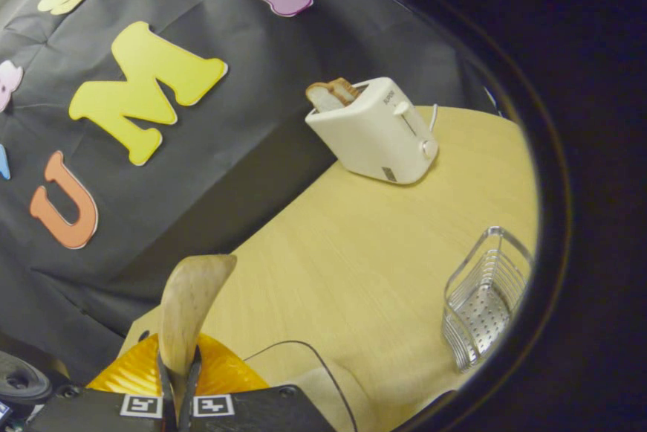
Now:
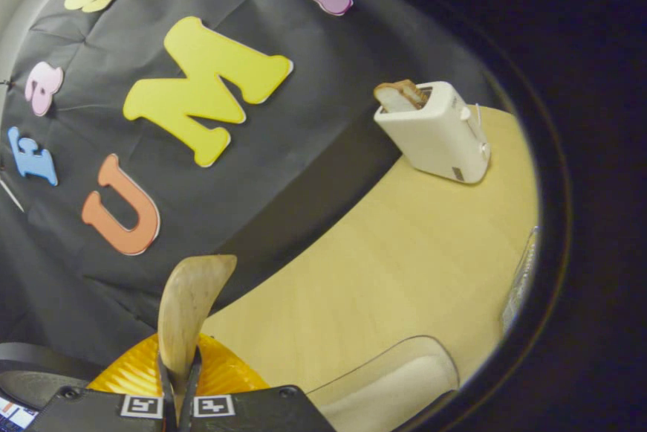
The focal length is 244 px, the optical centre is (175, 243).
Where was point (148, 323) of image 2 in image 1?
[94, 318]
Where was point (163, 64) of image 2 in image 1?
[108, 67]
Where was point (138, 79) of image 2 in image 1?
[84, 81]
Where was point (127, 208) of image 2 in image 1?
[69, 203]
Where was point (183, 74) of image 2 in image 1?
[123, 77]
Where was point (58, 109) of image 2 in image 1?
[15, 107]
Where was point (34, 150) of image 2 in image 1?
out of view
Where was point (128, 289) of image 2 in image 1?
[72, 283]
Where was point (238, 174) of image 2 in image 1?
[168, 172]
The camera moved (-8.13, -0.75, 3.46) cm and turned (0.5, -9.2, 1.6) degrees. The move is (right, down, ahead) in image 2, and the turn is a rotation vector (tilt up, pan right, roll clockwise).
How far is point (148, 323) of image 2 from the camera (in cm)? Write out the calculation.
Match in image 1: (94, 318)
Lens distortion: too large to triangulate
Estimated depth ≈ 108.2 cm
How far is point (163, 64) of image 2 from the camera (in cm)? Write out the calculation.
Match in image 1: (108, 67)
Lens distortion: too large to triangulate
Estimated depth ≈ 44.3 cm
